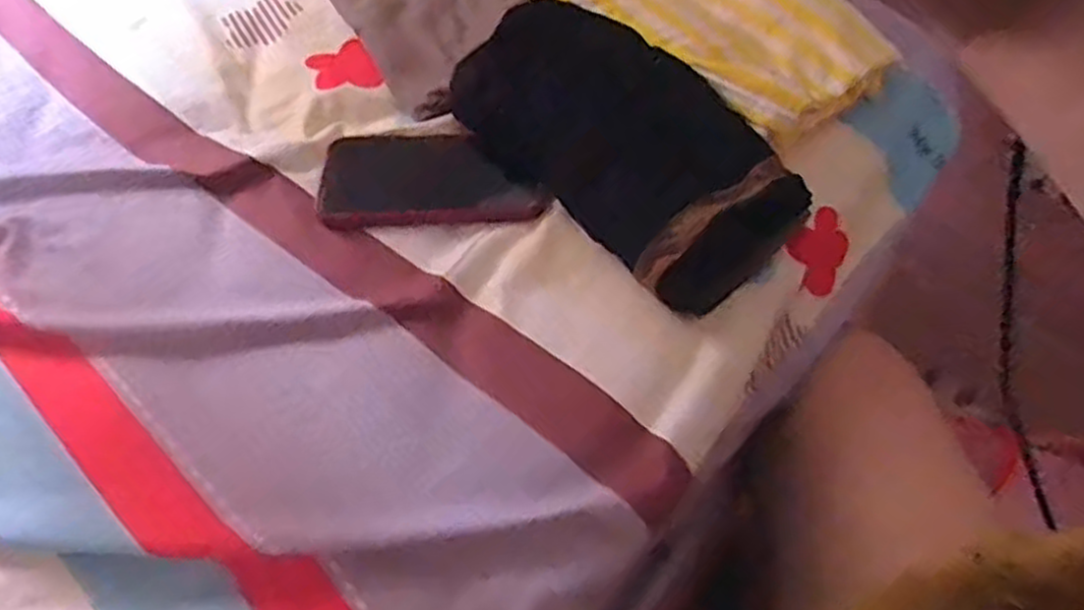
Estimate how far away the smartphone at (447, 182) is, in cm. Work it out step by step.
Edge pixels: (316, 208), (551, 198)
Actual span across the line of sight ≈ 17.2 cm
Span in pixels = sqrt((551 - 316)^2 + (208 - 198)^2) = 235 px
Focal length ≈ 780 px
Distance from the camera = focal length * actual span / span in pixels = 780 * 17.2 / 235 = 57.1 cm
